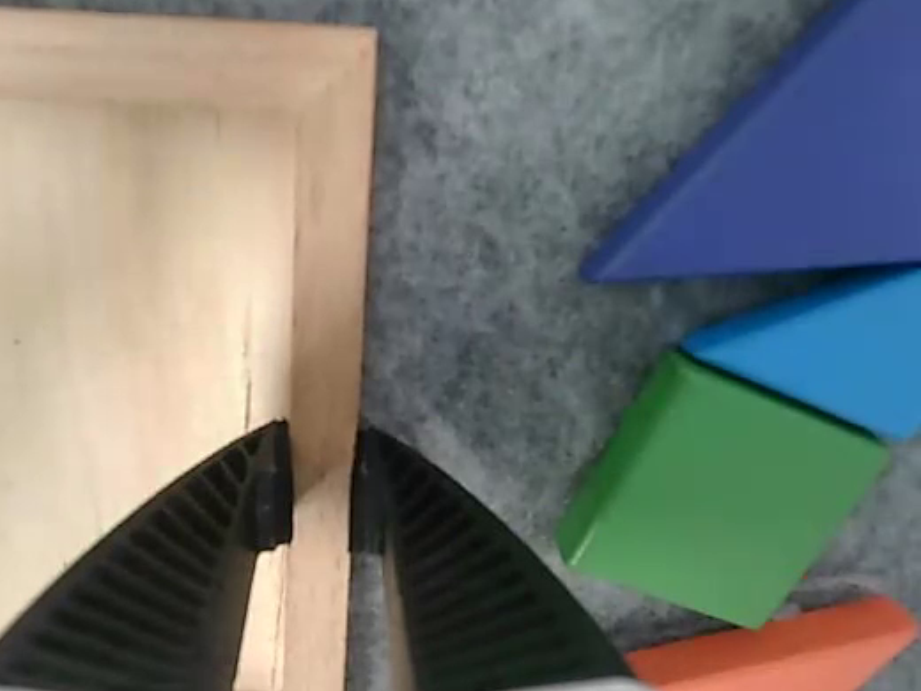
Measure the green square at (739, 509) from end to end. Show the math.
True size ≈ 3.6 cm
Edges: (605, 451), (825, 546)
Size in pixels = √((825 - 605)² + (546 - 451)²) = 240 px
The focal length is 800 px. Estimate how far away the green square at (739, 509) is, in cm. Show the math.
Depth = focal length × true size / size in pixels = 800 × 3.6 / 240 = 12.0 cm
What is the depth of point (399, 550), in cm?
9.5
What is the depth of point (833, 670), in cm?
12.8
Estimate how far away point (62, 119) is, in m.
0.108
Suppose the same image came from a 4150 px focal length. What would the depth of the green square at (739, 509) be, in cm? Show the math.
Depth = focal length × true size / size in pixels = 4150 × 3.6 / 240 = 62.2 cm
